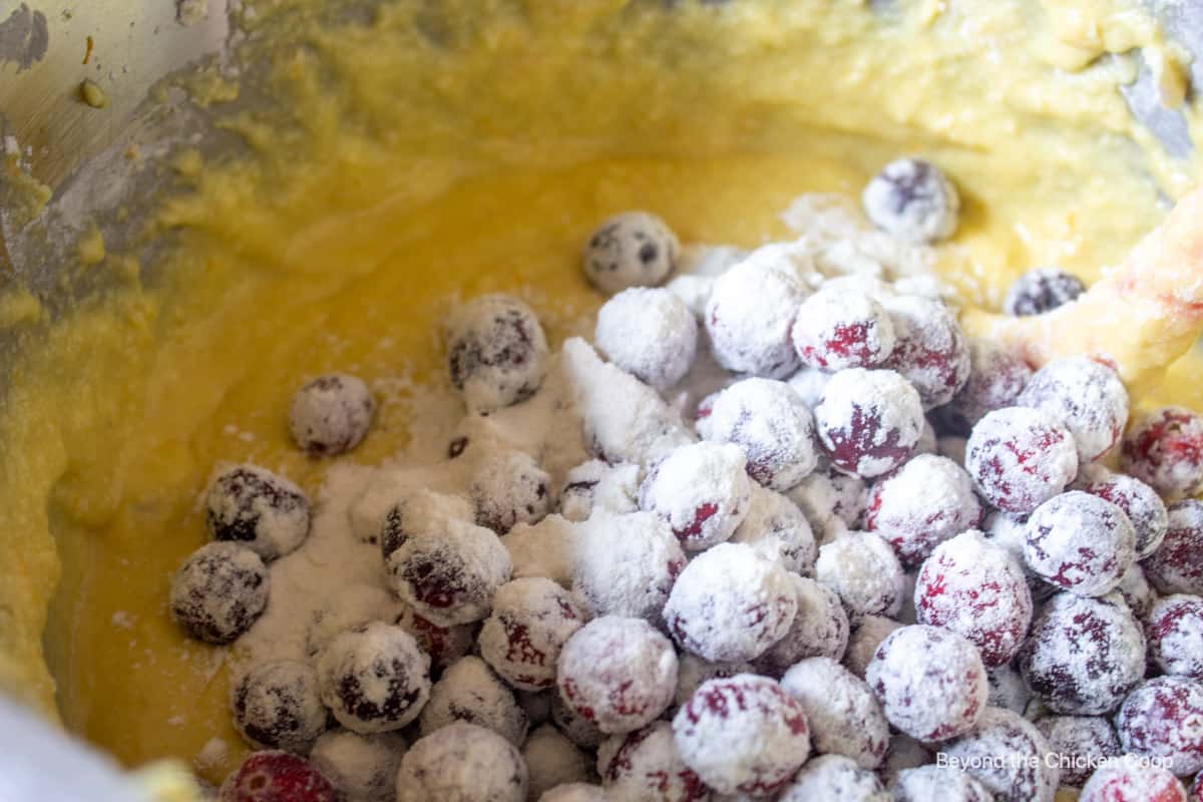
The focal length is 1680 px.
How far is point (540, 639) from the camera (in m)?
0.202
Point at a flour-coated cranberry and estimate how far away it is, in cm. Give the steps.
Pixel: (975, 595)
Edges: (936, 547), (1019, 646)
Size in pixels = sqrt((1019 - 936)^2 + (646 - 547)^2) = 129 px
Physical size: about 1.6 cm
Depth = focal length * physical size / size in pixels = 1680 * 1.6 / 129 = 20.8 cm
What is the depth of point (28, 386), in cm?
21.1
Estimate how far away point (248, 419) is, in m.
0.237
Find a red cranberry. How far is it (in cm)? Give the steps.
Pixel: (756, 315)
Edges: (750, 373), (763, 248)
Size in pixels = sqrt((763 - 750)^2 + (373 - 248)^2) = 126 px
Physical size: about 1.7 cm
Depth = focal length * physical size / size in pixels = 1680 * 1.7 / 126 = 22.7 cm
